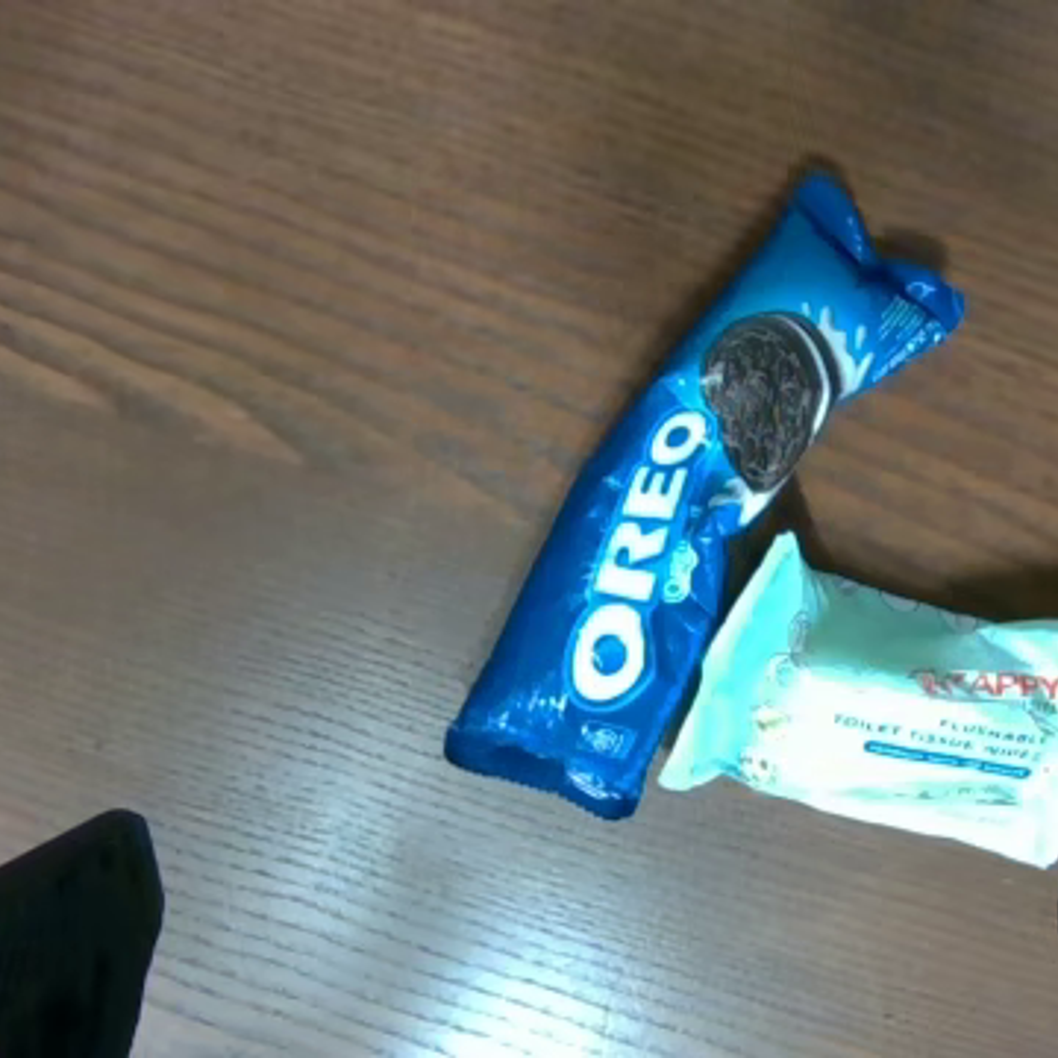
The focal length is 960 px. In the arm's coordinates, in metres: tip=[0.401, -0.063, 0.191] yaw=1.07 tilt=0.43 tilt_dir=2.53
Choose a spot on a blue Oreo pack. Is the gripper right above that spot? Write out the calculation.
Blue Oreo pack: at (830, 312)
Going straight down, the gripper lands at: (576, 631)
Gap right in the picture ≈ 0.069 m
Gap up in the picture ≈ 0.089 m
Picture right, in the arm's axes = (cos(yaw), sin(yaw)) = (cos(1.07), sin(1.07)) = (0.480, 0.877)
Picture up, in the arm's axes = (-sin(yaw), cos(yaw)) = (-0.877, 0.480)
Move = gap right * picture right + gap up * picture up = 0.069 * (0.480, 0.877) + 0.089 * (-0.877, 0.480) = (-0.045, 0.103) m
Goal = tip + move = (0.401, -0.063) + (-0.045, 0.103) = (0.356, 0.040) m
Length of the move = sqrt((-0.045)^2 + 0.103^2) = 0.112 m
Lined up (within 0.02 m)? 0.112 >= 0.02, so no
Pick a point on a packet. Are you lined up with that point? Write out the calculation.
Packet: at (903, 715)
Going straight down, the gripper lands at: (576, 631)
Gap right in the picture ≈ 0.089 m
Gap up in the picture ≈ -0.022 m
Picture right, in the arm's axes = (cos(yaw), sin(yaw)) = (cos(1.07), sin(1.07)) = (0.480, 0.877)
Picture up, in the arm's axes = (-sin(yaw), cos(yaw)) = (-0.877, 0.480)
Move = gap right * picture right + gap up * picture up = 0.089 * (0.480, 0.877) + (-0.022) * (-0.877, 0.480) = (0.062, 0.067) m
Goal = tip + move = (0.401, -0.063) + (0.062, 0.067) = (0.463, 0.004) m
Length of the move = sqrt(0.062^2 + 0.067^2) = 0.091 m
Lined up (within 0.02 m)? 0.091 >= 0.02, so no
